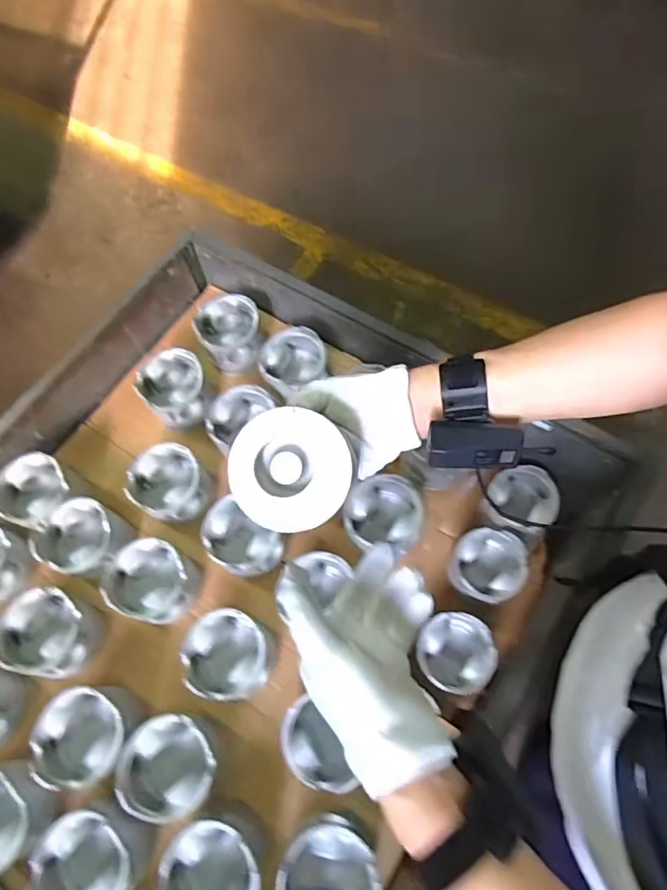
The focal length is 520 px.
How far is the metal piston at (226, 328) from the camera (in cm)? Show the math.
Endpoints: (227, 293), (227, 373)
Actual span ≈ 12.0 cm
Span in the image = 373 - 293 = 80 px
Distance = focal length * actual span / span in the image = 520 * 12.0 / 80 = 78.0 cm
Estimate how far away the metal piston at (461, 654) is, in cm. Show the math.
Endpoints: (457, 611), (457, 696)
Actual span ≈ 10.9 cm
Span in the image = 696 - 611 = 85 px
Distance = focal length * actual span / span in the image = 520 * 10.9 / 85 = 66.7 cm
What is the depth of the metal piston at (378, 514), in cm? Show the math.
Endpoints: (342, 512), (424, 512)
Actual span ≈ 10.3 cm
Span in the image = 424 - 342 = 82 px
Distance = focal length * actual span / span in the image = 520 * 10.3 / 82 = 65.3 cm
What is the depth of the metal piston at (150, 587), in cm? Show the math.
Endpoints: (114, 556), (189, 607)
Actual span ≈ 11.3 cm
Span in the image = sqrt((189 - 114)^2 + (607 - 556)^2) = 91 px
Distance = focal length * actual span / span in the image = 520 * 11.3 / 91 = 64.6 cm
